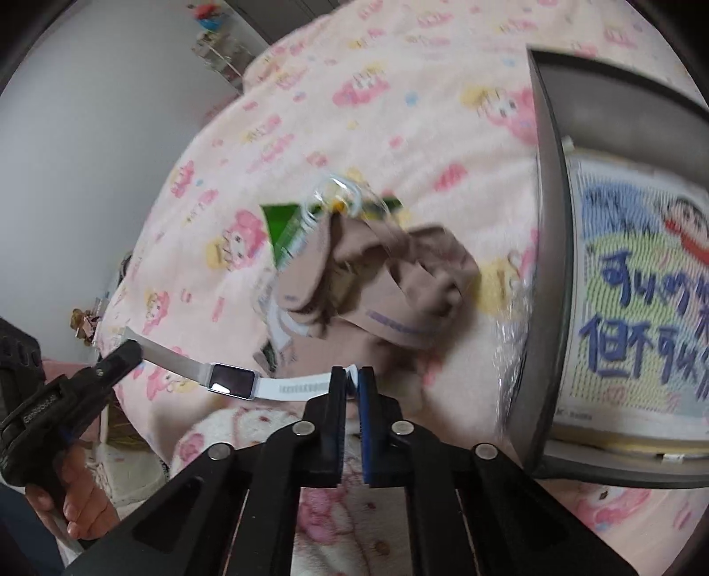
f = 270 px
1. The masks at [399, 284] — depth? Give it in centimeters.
Estimated at 16 cm.
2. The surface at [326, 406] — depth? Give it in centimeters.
Estimated at 9 cm.
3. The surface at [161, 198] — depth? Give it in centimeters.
Estimated at 50 cm.
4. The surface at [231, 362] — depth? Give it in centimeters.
Estimated at 26 cm.
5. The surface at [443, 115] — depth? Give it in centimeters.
Estimated at 23 cm.
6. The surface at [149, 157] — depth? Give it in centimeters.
Estimated at 137 cm.
